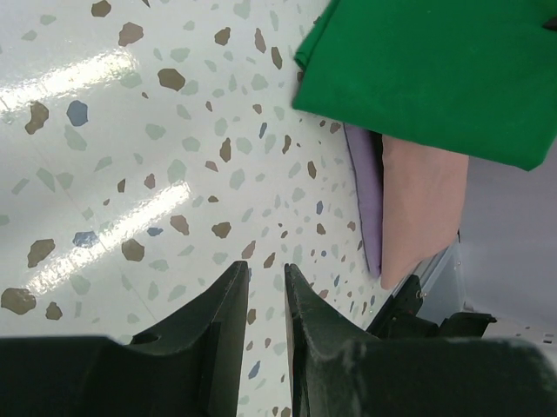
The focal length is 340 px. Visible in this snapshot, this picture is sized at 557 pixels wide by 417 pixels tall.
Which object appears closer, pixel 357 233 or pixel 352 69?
pixel 352 69

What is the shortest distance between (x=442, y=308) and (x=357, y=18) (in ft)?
1.924

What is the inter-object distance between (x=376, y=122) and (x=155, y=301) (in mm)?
257

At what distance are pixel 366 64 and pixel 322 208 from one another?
15.9 centimetres

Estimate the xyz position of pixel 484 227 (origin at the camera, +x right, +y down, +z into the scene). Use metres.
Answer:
(0.391, 0.031, 0.657)

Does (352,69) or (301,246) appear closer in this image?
(352,69)

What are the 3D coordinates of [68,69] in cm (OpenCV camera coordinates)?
(-13.2, -8.6, 20.5)

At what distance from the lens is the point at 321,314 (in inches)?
3.42

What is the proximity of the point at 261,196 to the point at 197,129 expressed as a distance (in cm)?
9.0

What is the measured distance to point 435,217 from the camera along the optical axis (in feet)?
1.467

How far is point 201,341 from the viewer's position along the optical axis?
2.82 inches

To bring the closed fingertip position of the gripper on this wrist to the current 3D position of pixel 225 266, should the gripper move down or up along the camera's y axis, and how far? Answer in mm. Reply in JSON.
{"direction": "down", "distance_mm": 25}

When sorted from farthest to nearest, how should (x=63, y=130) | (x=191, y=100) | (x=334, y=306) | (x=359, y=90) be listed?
(x=334, y=306)
(x=359, y=90)
(x=191, y=100)
(x=63, y=130)

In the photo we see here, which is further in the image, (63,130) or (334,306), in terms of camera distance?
(334,306)

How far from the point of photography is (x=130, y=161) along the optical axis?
9.32 inches

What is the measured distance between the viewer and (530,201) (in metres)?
0.574

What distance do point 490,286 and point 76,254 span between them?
2.563 feet

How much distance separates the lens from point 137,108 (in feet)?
0.773

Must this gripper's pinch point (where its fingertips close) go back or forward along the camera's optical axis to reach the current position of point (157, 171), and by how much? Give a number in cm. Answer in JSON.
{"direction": "forward", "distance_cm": 10.3}

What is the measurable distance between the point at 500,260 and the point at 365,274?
376mm

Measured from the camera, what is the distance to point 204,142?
0.904 feet

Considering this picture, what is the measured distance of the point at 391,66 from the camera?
1.080 feet

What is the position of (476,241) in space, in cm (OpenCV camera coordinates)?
(39.2, 6.1, 68.5)

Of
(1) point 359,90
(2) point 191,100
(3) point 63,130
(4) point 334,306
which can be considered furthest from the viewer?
(4) point 334,306

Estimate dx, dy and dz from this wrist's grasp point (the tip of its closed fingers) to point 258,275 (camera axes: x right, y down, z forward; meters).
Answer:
(-0.018, 0.039, 0.186)

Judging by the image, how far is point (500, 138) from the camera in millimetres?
285

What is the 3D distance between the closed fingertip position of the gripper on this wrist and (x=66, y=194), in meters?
0.148
